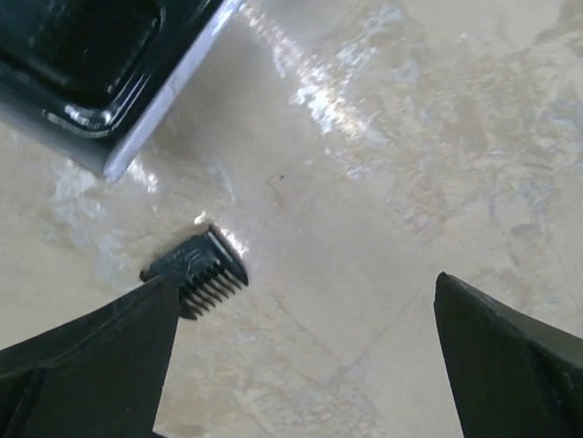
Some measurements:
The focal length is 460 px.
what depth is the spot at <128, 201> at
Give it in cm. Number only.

25.2

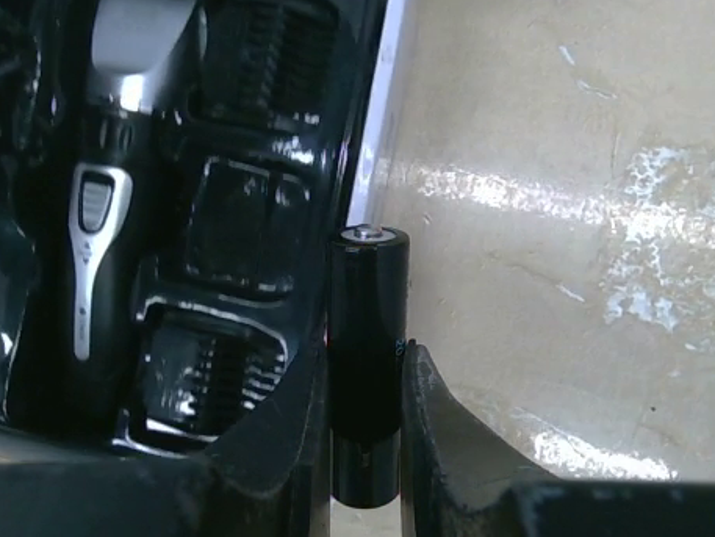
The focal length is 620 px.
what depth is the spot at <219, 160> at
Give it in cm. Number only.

23.0

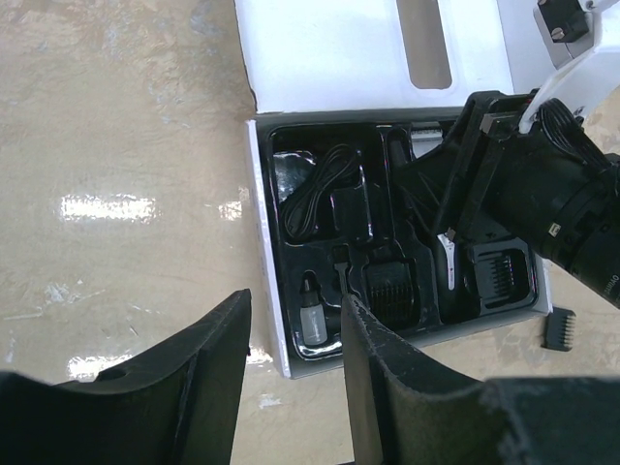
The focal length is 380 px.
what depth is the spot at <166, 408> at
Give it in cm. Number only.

6.0

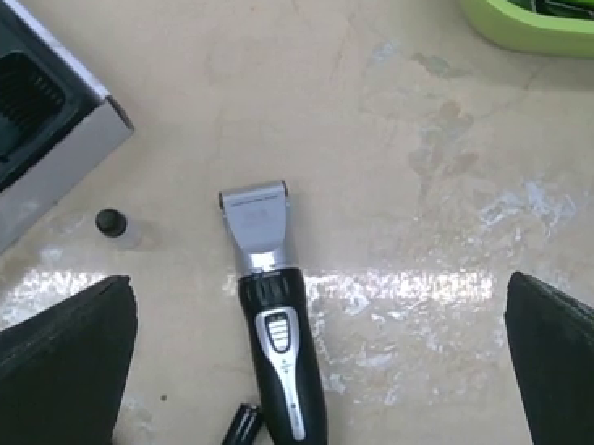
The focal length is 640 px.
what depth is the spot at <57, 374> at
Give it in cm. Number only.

10.7

